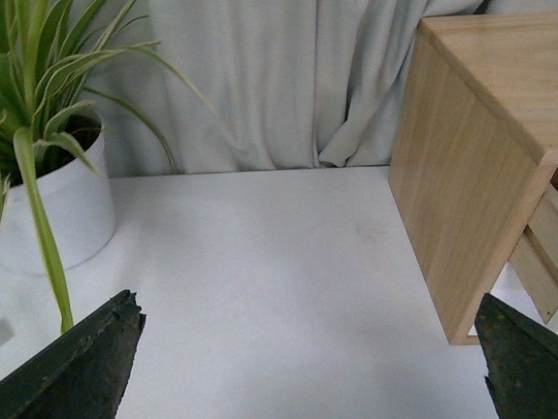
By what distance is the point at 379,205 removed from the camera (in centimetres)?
54.2

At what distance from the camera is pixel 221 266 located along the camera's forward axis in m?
0.458

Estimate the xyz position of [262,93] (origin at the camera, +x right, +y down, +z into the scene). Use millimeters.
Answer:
(-21, -143, 514)

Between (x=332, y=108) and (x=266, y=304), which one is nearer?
(x=266, y=304)

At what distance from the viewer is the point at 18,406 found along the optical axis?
5.9cm

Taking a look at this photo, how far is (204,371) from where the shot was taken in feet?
1.178

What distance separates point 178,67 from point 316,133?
0.192 meters

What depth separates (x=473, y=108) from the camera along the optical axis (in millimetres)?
327

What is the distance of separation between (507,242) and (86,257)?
415 millimetres

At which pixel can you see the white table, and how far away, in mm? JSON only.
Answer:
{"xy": [244, 235], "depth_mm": 498}

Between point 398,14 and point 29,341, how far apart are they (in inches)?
19.34

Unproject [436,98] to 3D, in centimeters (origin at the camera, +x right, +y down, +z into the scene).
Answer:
(14.9, -10.5, 40.0)

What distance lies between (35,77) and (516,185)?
0.381 metres

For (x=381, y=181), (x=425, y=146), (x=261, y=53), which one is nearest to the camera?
(x=425, y=146)

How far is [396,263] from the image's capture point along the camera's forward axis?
45.9cm

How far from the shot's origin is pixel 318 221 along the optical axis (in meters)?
0.519

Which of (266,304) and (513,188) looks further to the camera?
(266,304)

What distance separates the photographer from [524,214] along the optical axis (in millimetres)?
269
